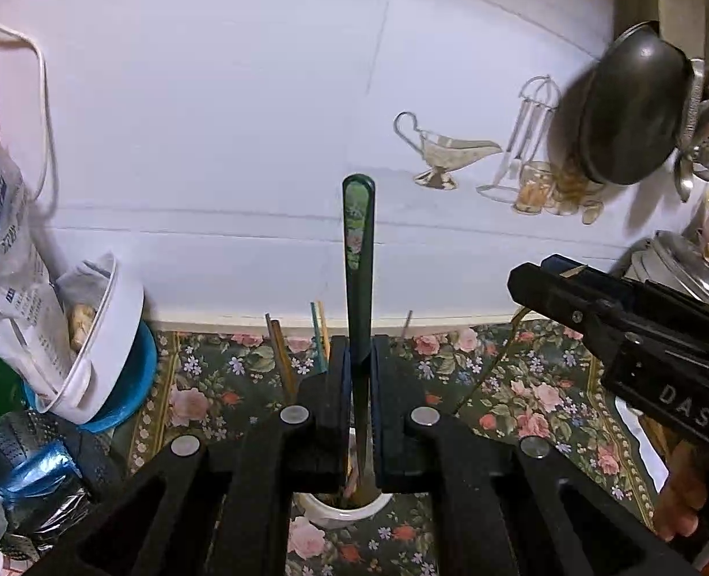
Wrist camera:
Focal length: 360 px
**Question:** Where along the depth axis is the floral tablecloth at [534, 393], counting from the camera? (Use 'skip' if it's out of view.)
**Answer:** 49.9 cm

**Question:** Distance, point [192, 459] to the dark wok at [626, 111]? (Use 'skip' if it's out of view.)
**Answer:** 43.5 cm

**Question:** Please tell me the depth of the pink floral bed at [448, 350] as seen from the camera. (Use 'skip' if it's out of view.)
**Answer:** skip

**Question:** What distance is the white bowl at [114, 336] from the camera at? (Use 'skip' if it's out of view.)
**Answer:** 25.9 cm

**Question:** Let me know whether the white cup is farther from the camera than 20 cm. (Use 'skip' if it's out of view.)
**Answer:** yep

